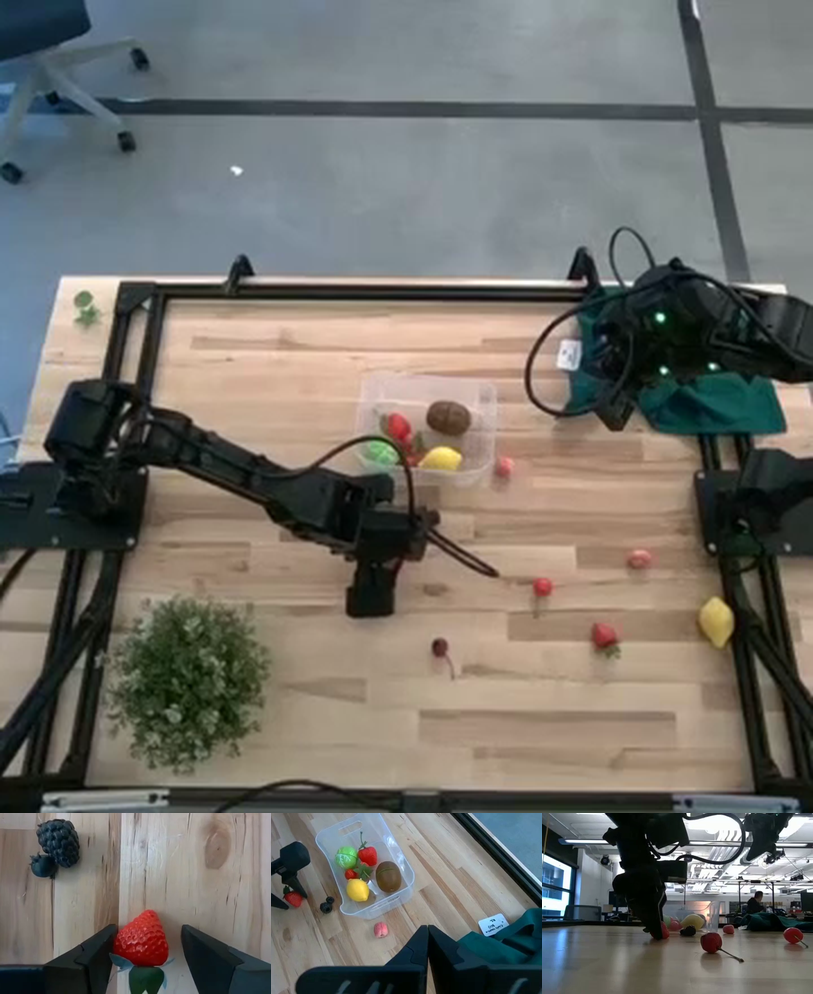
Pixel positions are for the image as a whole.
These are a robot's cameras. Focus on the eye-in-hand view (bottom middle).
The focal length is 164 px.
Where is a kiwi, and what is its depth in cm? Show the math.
Pixel: (388, 876)
Endpoints: (388, 861), (388, 892)
Size in pixels = 892 - 861 = 31 px
Physical size ~ 6.5 cm
Distance = focal length * physical size / size in pixels = 164 * 6.5 / 31 = 34.4 cm
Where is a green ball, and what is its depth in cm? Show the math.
Pixel: (346, 857)
Endpoints: (341, 867), (351, 846)
Size in pixels = sqrt((351 - 341)**2 + (867 - 846)**2) = 23 px
Physical size ~ 5.1 cm
Distance = focal length * physical size / size in pixels = 164 * 5.1 / 23 = 36.4 cm
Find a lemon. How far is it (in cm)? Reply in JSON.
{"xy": [358, 890], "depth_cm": 33.7}
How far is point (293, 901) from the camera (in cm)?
35.1
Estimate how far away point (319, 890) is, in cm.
38.2
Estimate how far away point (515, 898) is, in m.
0.347
